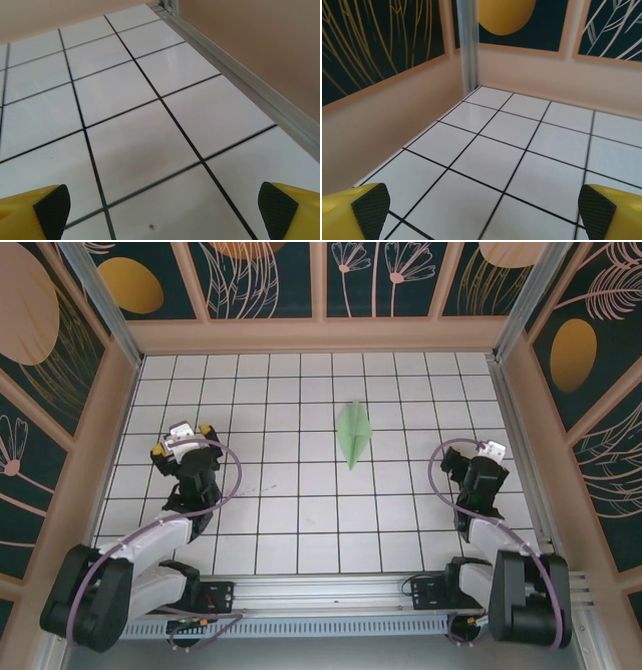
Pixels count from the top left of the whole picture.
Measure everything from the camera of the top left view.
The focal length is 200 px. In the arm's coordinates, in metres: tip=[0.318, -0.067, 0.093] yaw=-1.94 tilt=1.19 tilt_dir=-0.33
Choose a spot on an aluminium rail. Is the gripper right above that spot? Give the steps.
Aluminium rail: at (240, 80)
Spot straight below the gripper: (176, 235)
Offset right in the picture ≈ 0.095 m
Offset up in the picture ≈ 0.177 m
Picture right, in the arm's axes = (cos(yaw), sin(yaw)) = (cos(-1.94), sin(-1.94)) = (-0.361, -0.933)
Picture up, in the arm's axes = (-sin(yaw), cos(yaw)) = (0.933, -0.361)
Move = offset right × picture right + offset up × picture up = 0.095 × (-0.361, -0.933) + 0.177 × (0.933, -0.361) = (0.131, -0.153) m
Goal = tip + move = (0.318, -0.067) + (0.131, -0.153) = (0.449, -0.220) m
Length of the move = √(0.131² + (-0.153)²) = 0.201 m
Lined up (within 0.02 m)? 0.201 ≥ 0.02, so no
